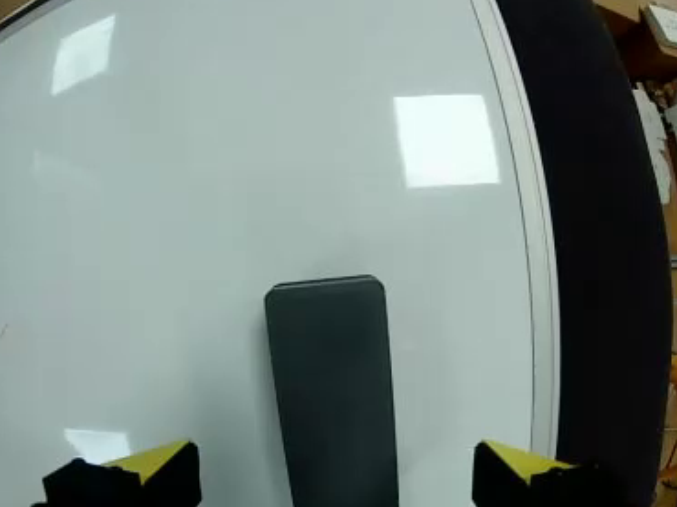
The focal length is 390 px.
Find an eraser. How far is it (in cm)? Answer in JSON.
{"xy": [333, 401], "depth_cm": 14.9}
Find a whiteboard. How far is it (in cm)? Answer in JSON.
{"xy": [235, 145], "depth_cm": 18.1}
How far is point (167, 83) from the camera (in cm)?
18.0
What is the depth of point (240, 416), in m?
0.190
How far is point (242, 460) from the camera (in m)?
0.192
